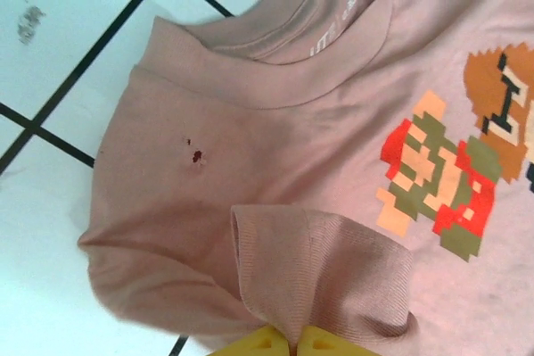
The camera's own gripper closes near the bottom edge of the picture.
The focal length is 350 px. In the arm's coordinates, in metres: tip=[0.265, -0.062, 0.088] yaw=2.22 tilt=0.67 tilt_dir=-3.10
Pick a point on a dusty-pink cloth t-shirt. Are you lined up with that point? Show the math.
Dusty-pink cloth t-shirt: pixel (348, 167)
Where the gripper would land, going straight down: (224, 305)
Gap right in the picture ≈ 0.073 m
Gap up in the picture ≈ 0.069 m
Picture right, in the arm's axes = (cos(yaw), sin(yaw)) = (cos(2.22), sin(2.22)) = (-0.605, 0.797)
Picture up, in the arm's axes = (-sin(yaw), cos(yaw)) = (-0.797, -0.605)
Move = gap right · picture right + gap up · picture up = 0.073 · (-0.605, 0.797) + 0.069 · (-0.797, -0.605) = (-0.099, 0.016) m
New position = tip + move = (0.265, -0.062) + (-0.099, 0.016) = (0.166, -0.046) m
Distance to move = √((-0.099)² + 0.016²) = 0.100 m
Lined up (within 0.02 m)? 0.100 ≥ 0.02, so no
